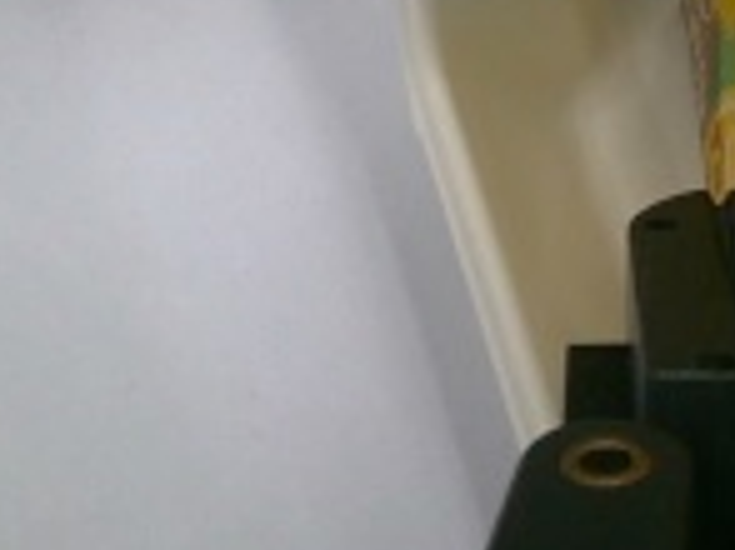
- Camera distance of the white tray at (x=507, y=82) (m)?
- It's roughly 0.146 m from the lens.
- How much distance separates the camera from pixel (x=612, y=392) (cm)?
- 8.7 cm from the camera.
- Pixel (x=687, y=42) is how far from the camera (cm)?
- It's roughly 15.6 cm from the lens.
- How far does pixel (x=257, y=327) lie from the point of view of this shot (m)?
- Pixel (x=257, y=327) sits about 0.164 m away.
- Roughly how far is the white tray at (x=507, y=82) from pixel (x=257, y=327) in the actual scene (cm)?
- I get 5.1 cm.
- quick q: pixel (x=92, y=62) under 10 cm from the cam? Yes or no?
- No
